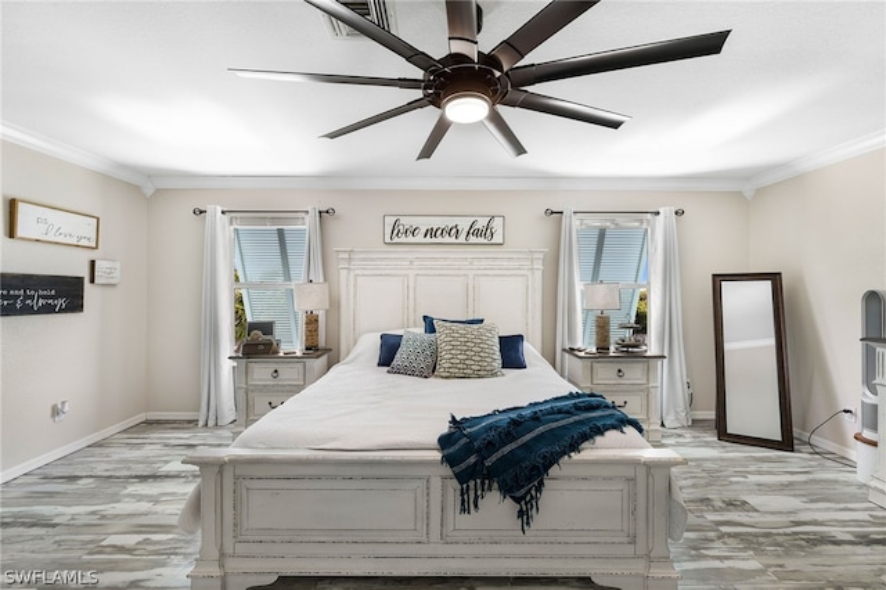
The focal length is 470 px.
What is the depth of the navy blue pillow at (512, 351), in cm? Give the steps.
Endpoints: (512, 334), (512, 369)
Real span ≈ 28.1 cm
Apparent span = 369 − 334 = 35 px
Depth = focal length × real span ÷ apparent span = 470 × 28.1 ÷ 35 = 377.3 cm
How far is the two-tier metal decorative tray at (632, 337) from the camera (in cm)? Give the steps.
Endpoints: (615, 344), (646, 344)
Real span ≈ 27.8 cm
Apparent span = 646 − 615 = 31 px
Depth = focal length × real span ÷ apparent span = 470 × 27.8 ÷ 31 = 421.5 cm
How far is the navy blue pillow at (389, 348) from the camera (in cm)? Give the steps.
Endpoints: (389, 333), (389, 367)
Real span ≈ 27.3 cm
Apparent span = 367 − 333 = 34 px
Depth = focal length × real span ÷ apparent span = 470 × 27.3 ÷ 34 = 377.4 cm
